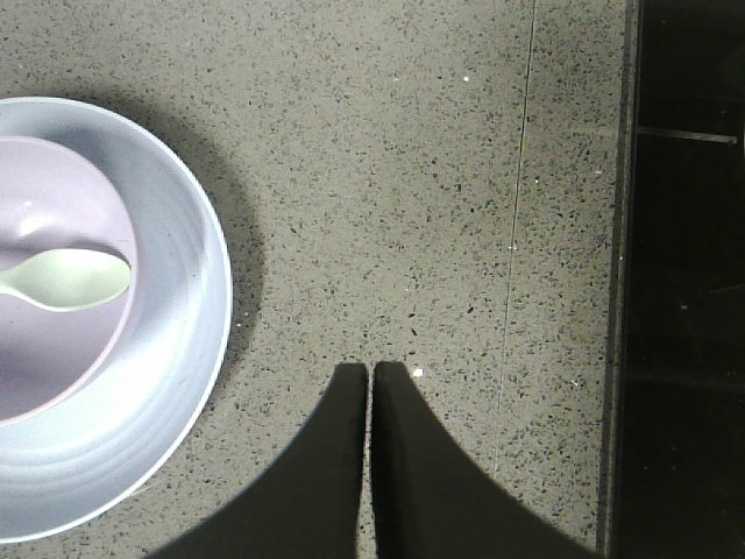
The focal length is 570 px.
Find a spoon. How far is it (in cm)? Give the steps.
Position in the image: (61, 280)
Edges: (65, 248), (65, 311)
Apparent size = 311 - 248 = 63 px
Actual size: about 3.4 cm
Depth = focal length * actual size / apparent size = 570 * 3.4 / 63 = 30.8 cm
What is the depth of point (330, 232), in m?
0.323
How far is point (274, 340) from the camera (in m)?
0.312
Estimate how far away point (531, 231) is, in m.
0.319
